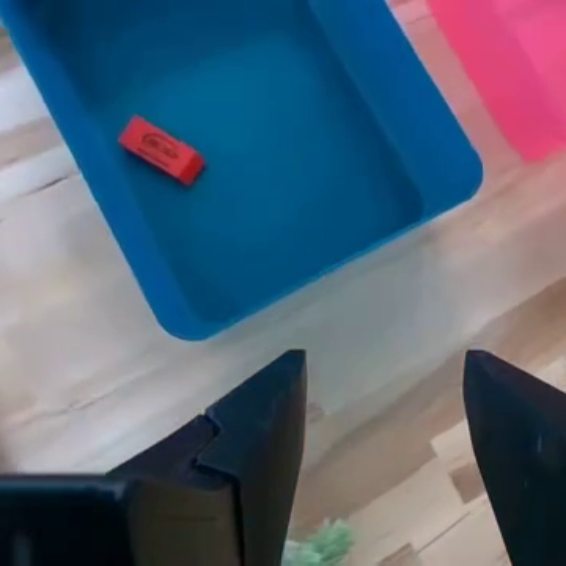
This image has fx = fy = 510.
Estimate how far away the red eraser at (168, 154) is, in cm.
30.1
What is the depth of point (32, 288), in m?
0.29
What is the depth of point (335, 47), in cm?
34.4
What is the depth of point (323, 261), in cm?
32.2
